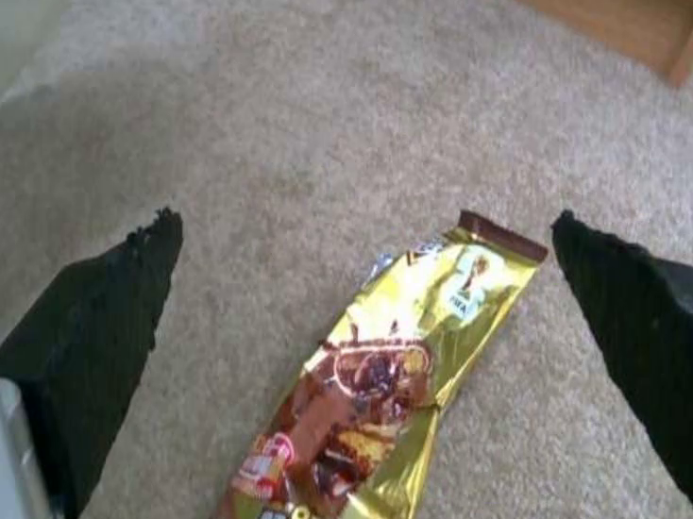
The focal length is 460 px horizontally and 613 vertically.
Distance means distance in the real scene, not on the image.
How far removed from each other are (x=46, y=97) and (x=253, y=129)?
15.1 centimetres

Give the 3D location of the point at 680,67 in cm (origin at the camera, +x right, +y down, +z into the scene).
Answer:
(30.9, -13.4, 42.4)

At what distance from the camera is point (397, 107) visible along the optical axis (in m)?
0.361

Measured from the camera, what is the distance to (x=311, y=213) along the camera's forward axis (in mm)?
288

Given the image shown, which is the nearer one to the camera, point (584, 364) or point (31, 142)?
point (584, 364)

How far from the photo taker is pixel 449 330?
8.78 inches

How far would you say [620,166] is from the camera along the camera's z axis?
35.7 cm

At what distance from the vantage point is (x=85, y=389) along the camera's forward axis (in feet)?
0.260

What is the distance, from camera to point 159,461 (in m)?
0.199

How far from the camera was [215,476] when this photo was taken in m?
0.199

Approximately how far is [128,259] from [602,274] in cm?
10.5

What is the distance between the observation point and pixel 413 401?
8.31 inches

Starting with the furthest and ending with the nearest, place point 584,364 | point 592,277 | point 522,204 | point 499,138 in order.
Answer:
1. point 499,138
2. point 522,204
3. point 584,364
4. point 592,277

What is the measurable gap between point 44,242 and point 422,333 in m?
0.211

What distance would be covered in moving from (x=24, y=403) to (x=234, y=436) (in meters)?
0.146

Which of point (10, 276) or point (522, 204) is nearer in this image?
point (10, 276)

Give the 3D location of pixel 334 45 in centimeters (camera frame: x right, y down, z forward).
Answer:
(-1.0, -14.2, 40.0)
